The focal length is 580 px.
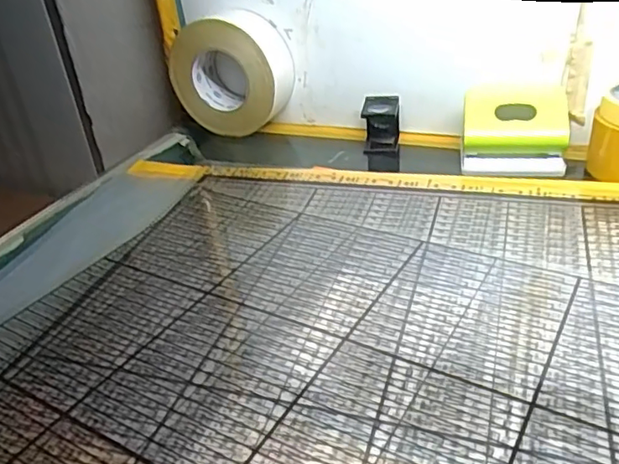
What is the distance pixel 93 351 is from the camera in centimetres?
40.7

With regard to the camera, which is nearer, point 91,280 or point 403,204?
point 91,280

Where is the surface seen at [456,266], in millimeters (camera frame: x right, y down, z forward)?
(115, 27, 453)

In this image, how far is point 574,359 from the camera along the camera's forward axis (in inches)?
14.11

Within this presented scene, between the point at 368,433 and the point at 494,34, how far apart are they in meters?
0.470

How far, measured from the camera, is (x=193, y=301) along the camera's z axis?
446 mm

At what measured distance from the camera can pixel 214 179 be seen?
2.077 feet

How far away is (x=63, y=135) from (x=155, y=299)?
838 mm

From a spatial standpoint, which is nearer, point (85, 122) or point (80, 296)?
point (80, 296)

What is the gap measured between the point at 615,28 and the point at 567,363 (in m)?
0.376

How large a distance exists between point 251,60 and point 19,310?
371mm

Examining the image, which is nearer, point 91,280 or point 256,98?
point 91,280

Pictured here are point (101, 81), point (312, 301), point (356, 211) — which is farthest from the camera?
point (101, 81)

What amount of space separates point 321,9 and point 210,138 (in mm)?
234

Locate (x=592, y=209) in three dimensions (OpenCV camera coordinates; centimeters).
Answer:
(24.7, -1.9, 50.5)

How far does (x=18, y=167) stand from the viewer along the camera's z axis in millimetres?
1173

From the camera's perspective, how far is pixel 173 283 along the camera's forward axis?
0.472 metres

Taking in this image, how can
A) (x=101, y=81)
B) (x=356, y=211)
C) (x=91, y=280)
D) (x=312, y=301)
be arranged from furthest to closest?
(x=101, y=81) → (x=356, y=211) → (x=91, y=280) → (x=312, y=301)

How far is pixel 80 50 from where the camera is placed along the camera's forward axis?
36.38 inches

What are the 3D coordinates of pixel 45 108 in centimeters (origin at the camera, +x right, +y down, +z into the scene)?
(-51.3, -24.1, 112.5)

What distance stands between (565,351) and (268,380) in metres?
0.188

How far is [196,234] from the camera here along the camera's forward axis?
21.11 inches

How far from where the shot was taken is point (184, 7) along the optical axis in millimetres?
738
